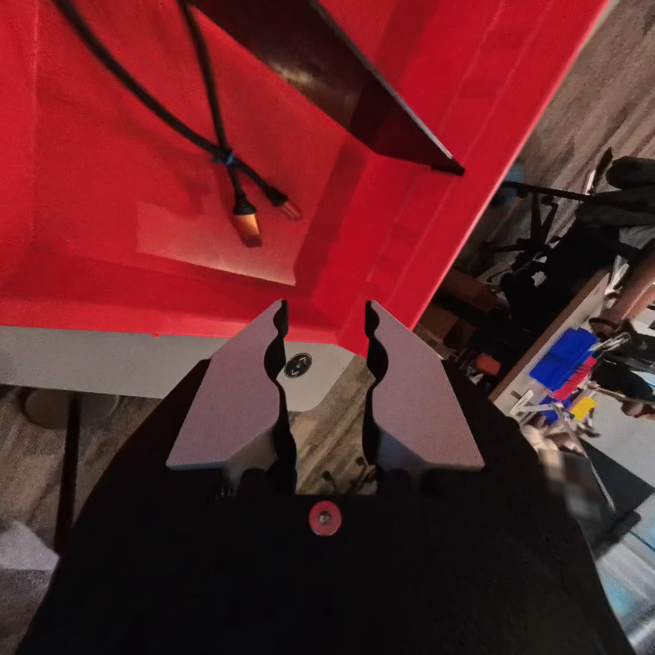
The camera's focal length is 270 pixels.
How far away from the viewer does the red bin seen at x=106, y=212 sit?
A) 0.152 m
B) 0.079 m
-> A
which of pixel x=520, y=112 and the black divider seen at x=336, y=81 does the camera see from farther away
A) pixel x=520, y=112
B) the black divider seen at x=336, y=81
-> A
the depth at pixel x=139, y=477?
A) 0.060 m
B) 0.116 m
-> A
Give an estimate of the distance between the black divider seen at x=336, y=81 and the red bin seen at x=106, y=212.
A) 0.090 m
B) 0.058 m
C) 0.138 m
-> C
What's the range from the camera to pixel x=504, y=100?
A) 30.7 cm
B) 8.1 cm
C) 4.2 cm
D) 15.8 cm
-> D
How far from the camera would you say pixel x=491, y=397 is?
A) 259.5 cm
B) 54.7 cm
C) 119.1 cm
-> C
